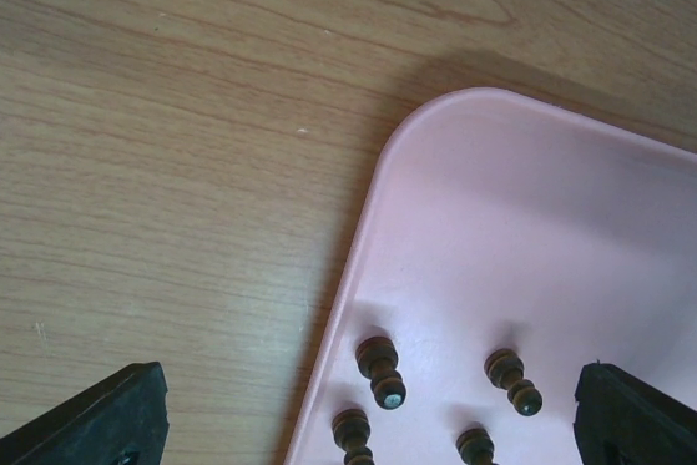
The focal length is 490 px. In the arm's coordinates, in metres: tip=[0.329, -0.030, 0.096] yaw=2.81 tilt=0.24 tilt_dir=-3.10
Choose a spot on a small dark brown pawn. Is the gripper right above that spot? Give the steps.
Small dark brown pawn: at (504, 368)
Where the gripper would land: (318, 237)
Offset right in the image ~ 0.071 m
Offset up in the image ~ -0.059 m
Image right, in the arm's axes = (cos(yaw), sin(yaw)) = (cos(2.81), sin(2.81)) = (-0.946, 0.326)
Image up, in the arm's axes = (-sin(yaw), cos(yaw)) = (-0.326, -0.946)
Move = offset right * image right + offset up * image up = 0.071 * (-0.946, 0.326) + (-0.059) * (-0.326, -0.946) = (-0.048, 0.079) m
Goal = tip + move = (0.329, -0.030) + (-0.048, 0.079) = (0.281, 0.049) m
Length of the move = sqrt((-0.048)**2 + 0.079**2) = 0.092 m
Lined up (within 0.02 m)? 0.092 >= 0.02, so no
